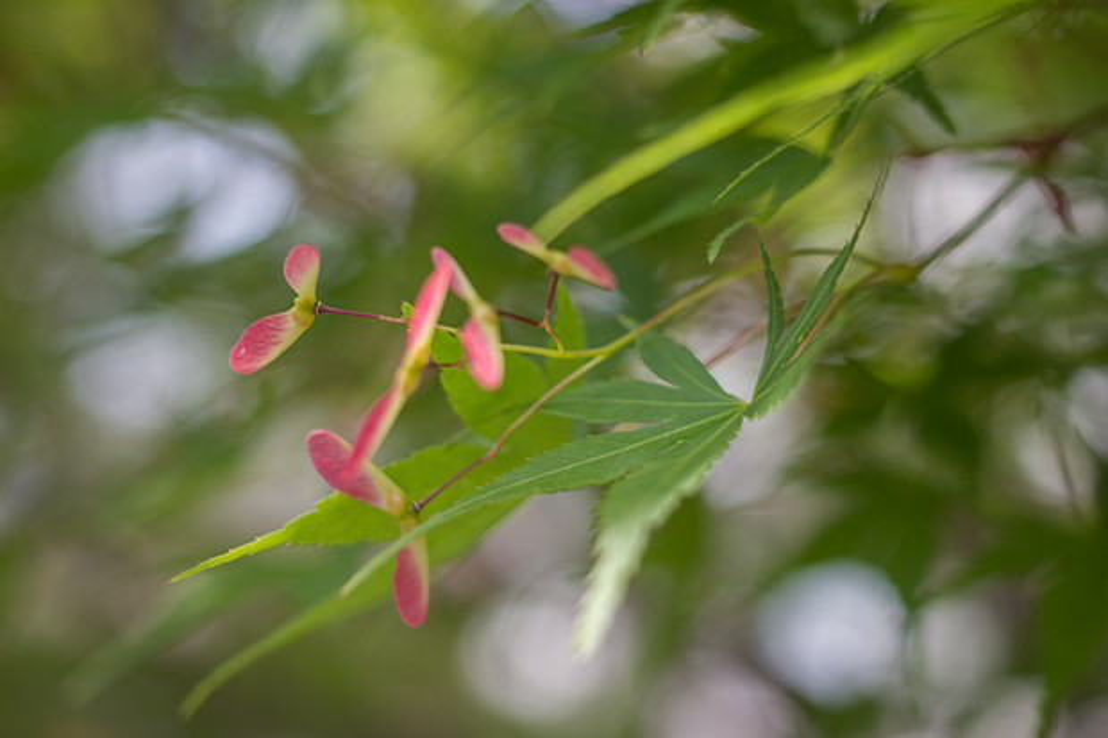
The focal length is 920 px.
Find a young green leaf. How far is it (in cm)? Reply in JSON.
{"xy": [594, 449], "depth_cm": 12.0}
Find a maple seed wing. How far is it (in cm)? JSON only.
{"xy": [428, 310], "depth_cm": 10.6}
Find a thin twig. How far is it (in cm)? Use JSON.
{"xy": [510, 431], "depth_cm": 13.7}
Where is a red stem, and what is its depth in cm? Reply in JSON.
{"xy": [358, 315], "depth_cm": 13.0}
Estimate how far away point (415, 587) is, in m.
0.126
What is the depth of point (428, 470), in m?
0.141
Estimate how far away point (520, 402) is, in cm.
14.8
